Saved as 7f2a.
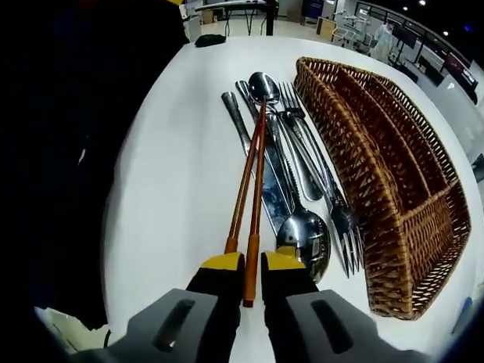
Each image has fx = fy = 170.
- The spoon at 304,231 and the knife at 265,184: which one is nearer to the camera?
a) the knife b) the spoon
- b
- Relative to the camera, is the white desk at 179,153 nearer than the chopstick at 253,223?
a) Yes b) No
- b
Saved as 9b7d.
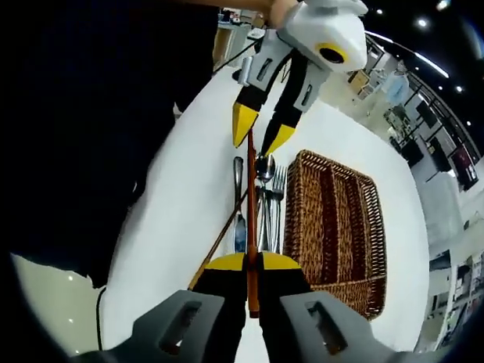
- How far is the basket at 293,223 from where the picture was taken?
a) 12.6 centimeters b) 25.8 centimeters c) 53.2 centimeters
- b
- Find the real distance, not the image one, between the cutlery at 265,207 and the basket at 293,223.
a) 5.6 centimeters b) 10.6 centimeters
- a
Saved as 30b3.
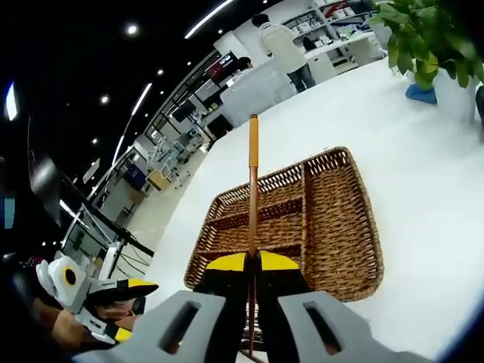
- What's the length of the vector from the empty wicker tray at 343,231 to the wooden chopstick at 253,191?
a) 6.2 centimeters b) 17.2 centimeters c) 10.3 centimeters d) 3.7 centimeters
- b
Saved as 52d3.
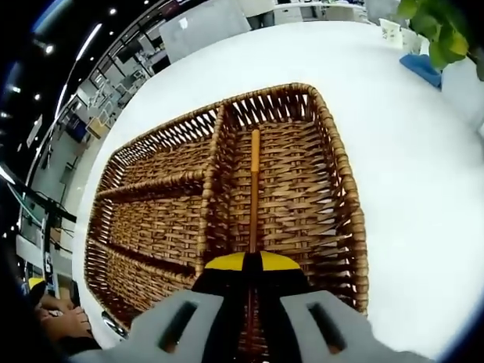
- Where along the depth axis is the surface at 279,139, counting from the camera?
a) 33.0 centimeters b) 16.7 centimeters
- b
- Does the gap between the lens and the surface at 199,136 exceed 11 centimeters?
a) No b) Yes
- b
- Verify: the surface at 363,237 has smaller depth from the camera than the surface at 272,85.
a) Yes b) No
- a
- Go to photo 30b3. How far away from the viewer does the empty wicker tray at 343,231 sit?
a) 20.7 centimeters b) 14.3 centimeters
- a
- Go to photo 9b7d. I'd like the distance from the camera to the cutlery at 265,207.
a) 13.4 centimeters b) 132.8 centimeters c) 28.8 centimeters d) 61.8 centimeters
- c
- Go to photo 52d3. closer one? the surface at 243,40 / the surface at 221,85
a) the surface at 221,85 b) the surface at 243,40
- a
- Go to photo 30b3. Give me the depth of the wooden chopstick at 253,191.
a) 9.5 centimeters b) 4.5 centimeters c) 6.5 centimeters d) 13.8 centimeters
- d
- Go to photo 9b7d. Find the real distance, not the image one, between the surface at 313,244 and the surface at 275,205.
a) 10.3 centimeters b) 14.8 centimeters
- a
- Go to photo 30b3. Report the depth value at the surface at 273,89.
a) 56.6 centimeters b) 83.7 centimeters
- b
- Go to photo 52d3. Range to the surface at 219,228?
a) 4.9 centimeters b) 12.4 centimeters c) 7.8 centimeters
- b
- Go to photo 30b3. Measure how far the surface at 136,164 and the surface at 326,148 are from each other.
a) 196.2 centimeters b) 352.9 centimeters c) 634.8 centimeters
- c
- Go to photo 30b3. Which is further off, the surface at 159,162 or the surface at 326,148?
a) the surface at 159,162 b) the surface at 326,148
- a
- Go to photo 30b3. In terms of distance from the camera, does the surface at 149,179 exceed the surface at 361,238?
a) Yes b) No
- a
